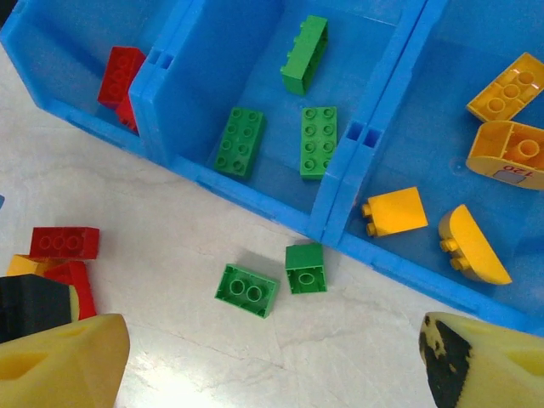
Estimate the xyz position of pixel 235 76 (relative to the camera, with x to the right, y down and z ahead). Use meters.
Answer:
(-0.032, -0.123, 0.318)

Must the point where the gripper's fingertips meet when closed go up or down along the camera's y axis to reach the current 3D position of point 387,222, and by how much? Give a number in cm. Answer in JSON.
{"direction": "up", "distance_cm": 2.2}

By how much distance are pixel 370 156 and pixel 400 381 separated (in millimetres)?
193

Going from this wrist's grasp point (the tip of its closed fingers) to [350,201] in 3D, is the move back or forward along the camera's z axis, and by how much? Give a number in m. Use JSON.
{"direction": "forward", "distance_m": 0.112}

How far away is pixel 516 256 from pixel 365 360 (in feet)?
0.48

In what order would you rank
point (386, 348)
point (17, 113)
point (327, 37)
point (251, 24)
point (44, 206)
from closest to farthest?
point (386, 348), point (251, 24), point (327, 37), point (44, 206), point (17, 113)

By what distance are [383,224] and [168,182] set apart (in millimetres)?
213

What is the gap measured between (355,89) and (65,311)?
30.9 cm

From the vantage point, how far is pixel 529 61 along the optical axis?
26.8 centimetres

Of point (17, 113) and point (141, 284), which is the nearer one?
point (141, 284)

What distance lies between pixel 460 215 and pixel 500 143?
0.06 metres

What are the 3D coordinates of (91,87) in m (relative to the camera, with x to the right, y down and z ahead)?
(-0.190, -0.126, 0.357)

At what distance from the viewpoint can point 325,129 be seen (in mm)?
297

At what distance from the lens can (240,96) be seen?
0.34 meters

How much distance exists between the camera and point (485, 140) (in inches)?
10.21

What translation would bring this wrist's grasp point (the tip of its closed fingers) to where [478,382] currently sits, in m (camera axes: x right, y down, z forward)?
(0.042, 0.002, -0.025)

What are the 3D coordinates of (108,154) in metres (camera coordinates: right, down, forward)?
(-0.175, -0.056, 0.365)

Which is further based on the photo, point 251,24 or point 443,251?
point 251,24

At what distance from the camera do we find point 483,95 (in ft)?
0.91

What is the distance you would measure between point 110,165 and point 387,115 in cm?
29.2

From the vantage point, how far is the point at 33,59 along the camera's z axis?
29.5cm

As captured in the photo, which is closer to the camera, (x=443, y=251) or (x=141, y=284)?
(x=443, y=251)

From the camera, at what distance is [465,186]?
11.20 inches

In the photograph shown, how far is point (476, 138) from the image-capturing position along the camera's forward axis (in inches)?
10.43

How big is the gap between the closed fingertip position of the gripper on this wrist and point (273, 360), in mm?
223

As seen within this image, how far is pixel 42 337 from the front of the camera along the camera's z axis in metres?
0.08

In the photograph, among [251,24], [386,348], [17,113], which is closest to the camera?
[386,348]
